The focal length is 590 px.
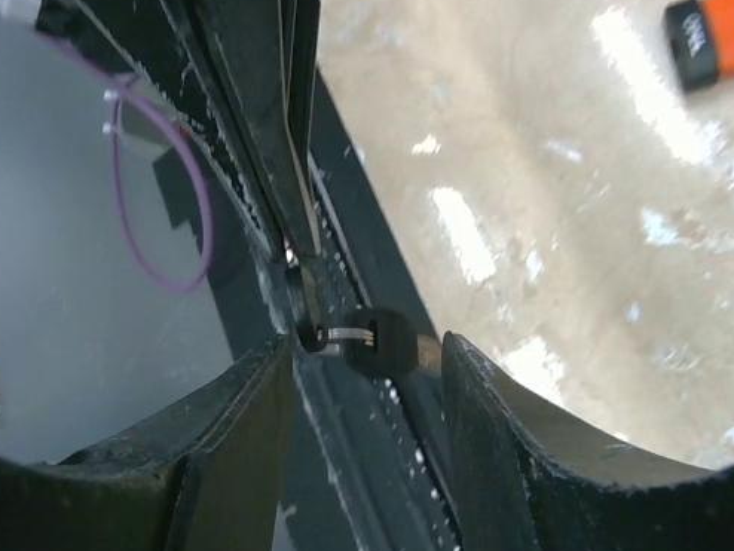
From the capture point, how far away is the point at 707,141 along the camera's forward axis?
30.7 centimetres

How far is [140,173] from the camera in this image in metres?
0.498

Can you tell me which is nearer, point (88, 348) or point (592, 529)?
point (592, 529)

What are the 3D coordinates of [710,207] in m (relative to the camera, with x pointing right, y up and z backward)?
(0.181, 0.036, -0.303)

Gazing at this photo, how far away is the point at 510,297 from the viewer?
0.348 m

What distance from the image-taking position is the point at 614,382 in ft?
1.041

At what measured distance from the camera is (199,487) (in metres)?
0.068

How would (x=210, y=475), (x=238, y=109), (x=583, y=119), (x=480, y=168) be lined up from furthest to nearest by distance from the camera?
(x=480, y=168)
(x=583, y=119)
(x=238, y=109)
(x=210, y=475)

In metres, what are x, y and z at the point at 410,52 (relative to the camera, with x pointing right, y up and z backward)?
(0.030, 0.151, -0.395)

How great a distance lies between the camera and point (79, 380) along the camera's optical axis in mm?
511

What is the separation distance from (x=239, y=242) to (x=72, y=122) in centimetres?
24.8

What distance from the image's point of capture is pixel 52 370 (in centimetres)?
52.9

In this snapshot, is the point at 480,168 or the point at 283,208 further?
the point at 480,168

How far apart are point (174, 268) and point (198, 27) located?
375 mm

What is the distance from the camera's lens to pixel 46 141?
56.7cm

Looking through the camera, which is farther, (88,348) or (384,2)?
(88,348)

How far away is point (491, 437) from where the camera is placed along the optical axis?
0.085 metres

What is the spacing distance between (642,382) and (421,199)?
17.0cm

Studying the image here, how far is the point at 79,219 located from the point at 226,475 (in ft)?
1.699

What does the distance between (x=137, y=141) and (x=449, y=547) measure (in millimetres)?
403

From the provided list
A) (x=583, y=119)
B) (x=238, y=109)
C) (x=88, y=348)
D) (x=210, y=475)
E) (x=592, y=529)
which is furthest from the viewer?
(x=88, y=348)

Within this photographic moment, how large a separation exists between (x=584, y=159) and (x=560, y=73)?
56mm

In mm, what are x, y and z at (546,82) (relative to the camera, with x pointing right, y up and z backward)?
(108, 117, -350)
